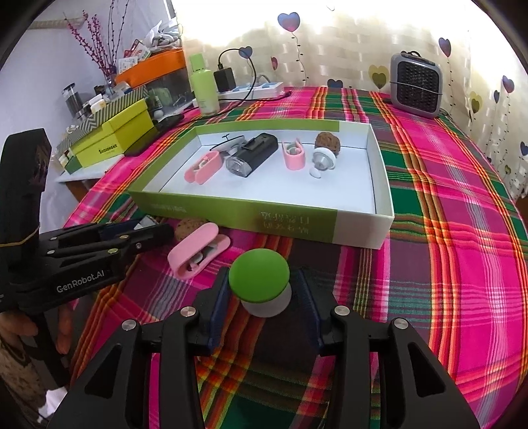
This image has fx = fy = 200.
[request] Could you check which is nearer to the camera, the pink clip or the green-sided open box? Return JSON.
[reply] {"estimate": "green-sided open box"}
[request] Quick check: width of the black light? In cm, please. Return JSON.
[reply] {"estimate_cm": 3.2}
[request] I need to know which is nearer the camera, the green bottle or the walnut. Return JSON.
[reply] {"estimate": "walnut"}
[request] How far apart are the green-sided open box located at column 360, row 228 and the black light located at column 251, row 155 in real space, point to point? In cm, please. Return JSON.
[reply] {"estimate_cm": 13.6}
